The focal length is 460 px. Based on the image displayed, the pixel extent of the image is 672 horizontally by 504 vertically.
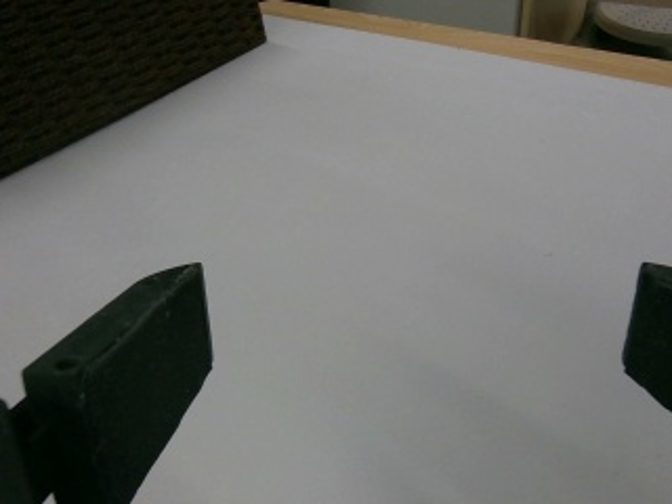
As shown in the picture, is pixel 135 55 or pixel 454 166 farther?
pixel 135 55

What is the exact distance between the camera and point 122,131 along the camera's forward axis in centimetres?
42.5

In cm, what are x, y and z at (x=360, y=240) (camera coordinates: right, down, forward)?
(1.5, -0.7, 27.5)

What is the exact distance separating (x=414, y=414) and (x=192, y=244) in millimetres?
180

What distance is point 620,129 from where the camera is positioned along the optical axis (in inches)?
12.19

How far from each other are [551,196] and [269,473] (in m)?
0.222

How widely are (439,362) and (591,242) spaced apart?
114mm

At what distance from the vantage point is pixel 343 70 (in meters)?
0.448

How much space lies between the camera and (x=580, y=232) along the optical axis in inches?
9.82

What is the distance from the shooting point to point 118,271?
29.3 centimetres

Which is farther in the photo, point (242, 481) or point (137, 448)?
point (242, 481)

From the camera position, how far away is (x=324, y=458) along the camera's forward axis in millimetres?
188

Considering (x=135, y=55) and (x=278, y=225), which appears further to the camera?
(x=135, y=55)

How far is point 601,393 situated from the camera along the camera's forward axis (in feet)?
0.603

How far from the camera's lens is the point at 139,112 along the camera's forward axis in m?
0.448

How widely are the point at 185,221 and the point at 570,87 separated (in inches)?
12.60

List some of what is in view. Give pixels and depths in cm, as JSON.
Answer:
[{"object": "wicker basket", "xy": [57, 74], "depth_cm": 39.4}]

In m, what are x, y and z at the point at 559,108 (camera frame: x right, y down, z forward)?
(0.175, -0.113, 0.342)
